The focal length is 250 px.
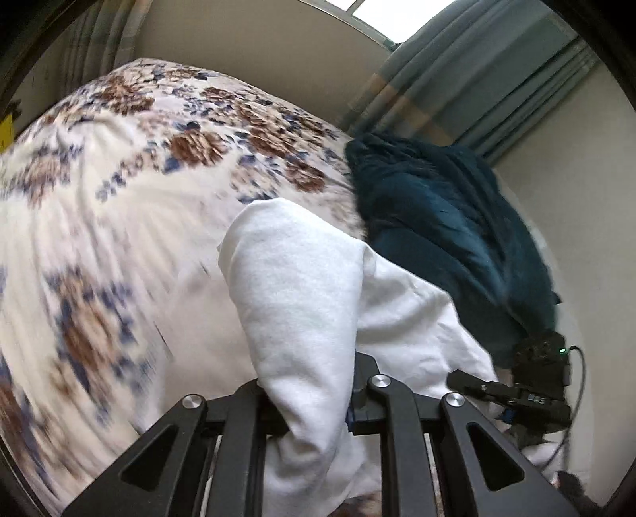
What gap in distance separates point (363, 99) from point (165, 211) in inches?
43.91

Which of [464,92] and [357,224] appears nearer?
[357,224]

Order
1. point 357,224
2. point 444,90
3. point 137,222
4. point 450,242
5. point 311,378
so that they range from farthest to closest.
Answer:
point 444,90 > point 357,224 > point 450,242 > point 137,222 > point 311,378

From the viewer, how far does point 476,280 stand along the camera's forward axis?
0.477 metres

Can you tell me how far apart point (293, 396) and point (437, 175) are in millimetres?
793

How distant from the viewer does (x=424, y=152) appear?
27.89 inches

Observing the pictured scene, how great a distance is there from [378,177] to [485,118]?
3.246 ft

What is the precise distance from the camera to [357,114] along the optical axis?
1.082m

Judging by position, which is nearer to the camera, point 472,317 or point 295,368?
point 295,368

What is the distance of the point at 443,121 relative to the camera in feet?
3.428

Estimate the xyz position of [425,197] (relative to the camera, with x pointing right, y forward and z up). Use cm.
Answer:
(27.4, 56.4, 18.1)

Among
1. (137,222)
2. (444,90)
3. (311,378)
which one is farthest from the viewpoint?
(444,90)

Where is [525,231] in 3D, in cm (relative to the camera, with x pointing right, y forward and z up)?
(69.1, 58.5, 12.3)

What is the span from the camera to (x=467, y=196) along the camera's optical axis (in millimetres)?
628

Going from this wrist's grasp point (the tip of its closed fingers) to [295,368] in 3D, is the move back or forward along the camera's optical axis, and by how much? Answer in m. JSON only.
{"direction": "back", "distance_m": 0.049}

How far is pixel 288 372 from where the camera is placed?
0.081 m

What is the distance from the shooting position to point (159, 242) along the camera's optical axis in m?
0.341

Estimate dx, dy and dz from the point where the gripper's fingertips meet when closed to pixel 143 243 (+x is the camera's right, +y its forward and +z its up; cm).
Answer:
(-28.6, 19.2, 7.6)

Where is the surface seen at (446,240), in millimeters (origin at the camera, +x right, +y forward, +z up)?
(301, 514, 67)

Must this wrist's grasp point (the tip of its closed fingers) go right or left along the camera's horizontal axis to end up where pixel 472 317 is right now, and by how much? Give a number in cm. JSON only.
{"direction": "right", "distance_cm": 38.5}

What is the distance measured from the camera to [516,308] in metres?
0.464

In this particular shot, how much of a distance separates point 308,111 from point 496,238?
112.4 cm

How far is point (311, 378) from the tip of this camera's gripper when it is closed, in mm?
50

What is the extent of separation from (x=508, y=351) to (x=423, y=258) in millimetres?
459

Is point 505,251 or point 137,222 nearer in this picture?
point 137,222

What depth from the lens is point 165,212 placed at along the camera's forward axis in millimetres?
375

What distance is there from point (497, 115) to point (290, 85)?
1.182m
